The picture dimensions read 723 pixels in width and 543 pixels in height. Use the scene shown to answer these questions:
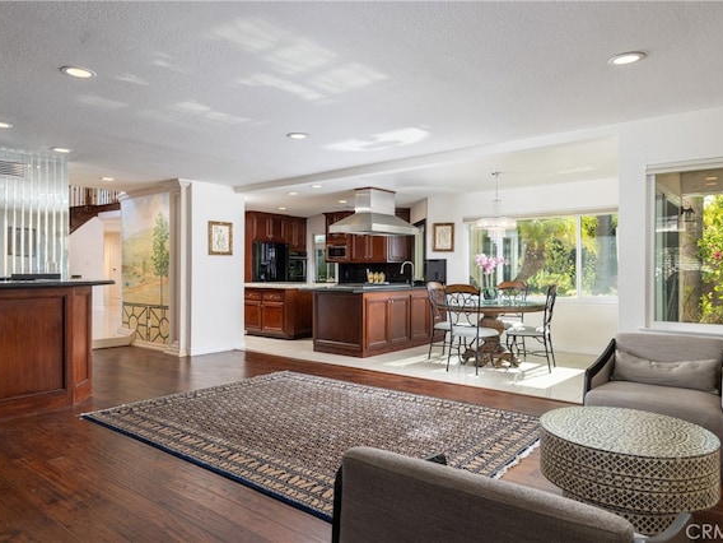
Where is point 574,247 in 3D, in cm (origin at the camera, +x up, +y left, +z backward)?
(34, -305, -702)

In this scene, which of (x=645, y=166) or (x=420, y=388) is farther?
(x=420, y=388)

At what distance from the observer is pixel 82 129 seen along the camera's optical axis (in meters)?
4.33

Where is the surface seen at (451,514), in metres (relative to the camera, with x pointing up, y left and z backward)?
(-0.44, -0.16, -0.90)

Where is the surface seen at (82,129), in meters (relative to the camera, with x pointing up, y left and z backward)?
(1.22, 2.41, -4.33)

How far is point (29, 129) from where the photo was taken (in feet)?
14.3

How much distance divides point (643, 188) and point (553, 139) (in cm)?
88

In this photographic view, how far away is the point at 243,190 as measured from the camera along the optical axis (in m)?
7.26

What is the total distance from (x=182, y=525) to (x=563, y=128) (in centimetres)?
396

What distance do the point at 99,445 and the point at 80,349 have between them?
1.48 meters

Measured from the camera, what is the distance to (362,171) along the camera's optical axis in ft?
19.2

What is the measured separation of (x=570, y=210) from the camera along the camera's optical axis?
6.85 meters

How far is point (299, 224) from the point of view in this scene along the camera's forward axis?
10.9 meters

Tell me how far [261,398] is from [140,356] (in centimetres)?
311

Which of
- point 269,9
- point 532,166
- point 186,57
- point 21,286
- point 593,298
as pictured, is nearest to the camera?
point 269,9

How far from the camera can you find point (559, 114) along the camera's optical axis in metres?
3.81

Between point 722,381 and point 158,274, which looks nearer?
point 722,381

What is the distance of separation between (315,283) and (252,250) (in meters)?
1.41

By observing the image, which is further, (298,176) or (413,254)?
(413,254)

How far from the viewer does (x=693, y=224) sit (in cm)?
391

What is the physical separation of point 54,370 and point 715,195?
548cm

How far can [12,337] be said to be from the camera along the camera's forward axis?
3.89 metres

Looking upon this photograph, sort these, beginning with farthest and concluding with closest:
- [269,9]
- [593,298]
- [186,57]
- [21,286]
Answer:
[593,298]
[21,286]
[186,57]
[269,9]
